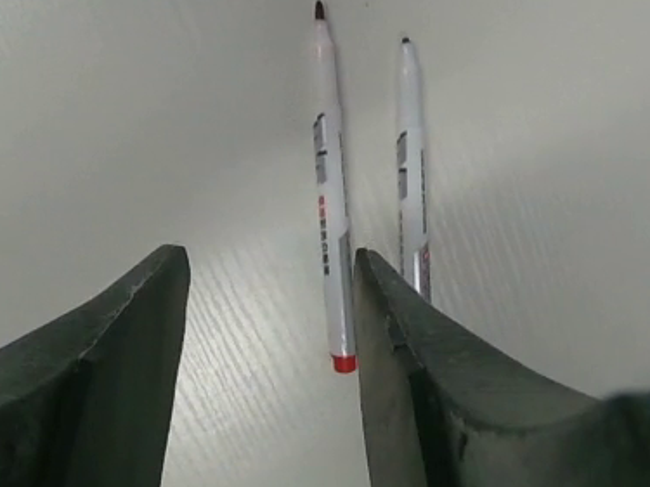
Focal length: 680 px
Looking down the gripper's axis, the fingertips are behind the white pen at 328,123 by 87 mm.
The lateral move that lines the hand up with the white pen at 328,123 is 8 mm to the right.
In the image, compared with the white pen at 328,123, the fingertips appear lower.
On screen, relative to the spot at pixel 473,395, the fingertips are higher.
